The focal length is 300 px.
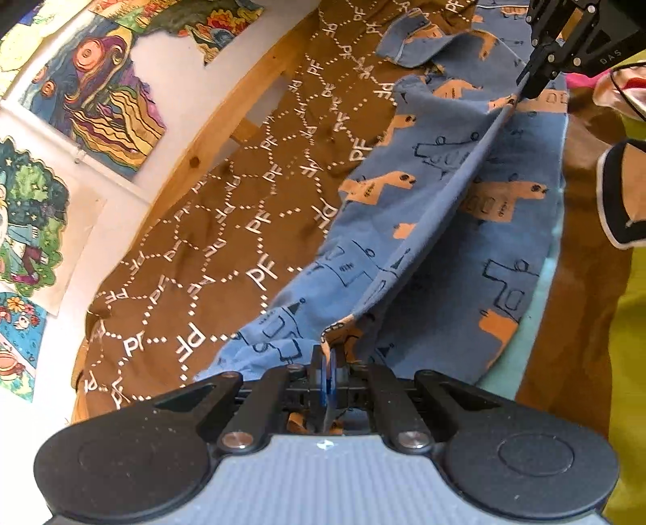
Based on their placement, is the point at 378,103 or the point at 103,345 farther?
the point at 378,103

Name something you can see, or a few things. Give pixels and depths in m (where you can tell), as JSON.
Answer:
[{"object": "brown bedspread", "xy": [226, 226], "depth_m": 0.390}, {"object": "blue pants", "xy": [443, 226]}]

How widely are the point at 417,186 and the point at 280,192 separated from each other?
7.13 inches

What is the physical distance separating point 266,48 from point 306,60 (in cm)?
16.7

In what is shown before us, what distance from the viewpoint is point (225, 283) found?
0.309 meters

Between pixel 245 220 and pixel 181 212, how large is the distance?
0.128 metres

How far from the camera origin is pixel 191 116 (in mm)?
512

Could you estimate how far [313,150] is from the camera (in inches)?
15.56

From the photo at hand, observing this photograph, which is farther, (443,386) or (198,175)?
(198,175)

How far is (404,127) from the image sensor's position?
0.293 m

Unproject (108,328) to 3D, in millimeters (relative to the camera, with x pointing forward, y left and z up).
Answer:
(290, 262, -58)

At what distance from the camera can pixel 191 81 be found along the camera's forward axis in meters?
0.486

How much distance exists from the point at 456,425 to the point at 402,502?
0.028 metres

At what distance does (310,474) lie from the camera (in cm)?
4.9

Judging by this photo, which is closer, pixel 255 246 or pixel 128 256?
pixel 255 246

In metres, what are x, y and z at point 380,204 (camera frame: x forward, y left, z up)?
(0.281, -0.052, 0.073)

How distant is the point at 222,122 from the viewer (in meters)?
0.494

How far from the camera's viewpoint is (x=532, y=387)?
139 mm
